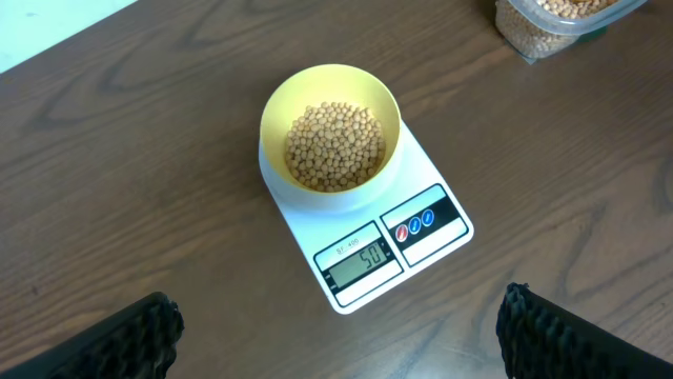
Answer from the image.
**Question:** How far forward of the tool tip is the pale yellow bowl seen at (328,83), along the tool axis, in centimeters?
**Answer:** Around 25.9 cm to go.

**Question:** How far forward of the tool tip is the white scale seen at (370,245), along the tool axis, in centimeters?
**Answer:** Around 19.6 cm to go.

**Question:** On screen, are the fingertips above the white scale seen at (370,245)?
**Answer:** No.

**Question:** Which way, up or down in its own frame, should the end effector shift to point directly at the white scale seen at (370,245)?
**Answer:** Move the gripper down.

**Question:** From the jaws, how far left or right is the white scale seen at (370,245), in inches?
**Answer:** Just about 1.2 in to the right.

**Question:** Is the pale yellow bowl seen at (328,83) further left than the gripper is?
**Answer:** Yes.

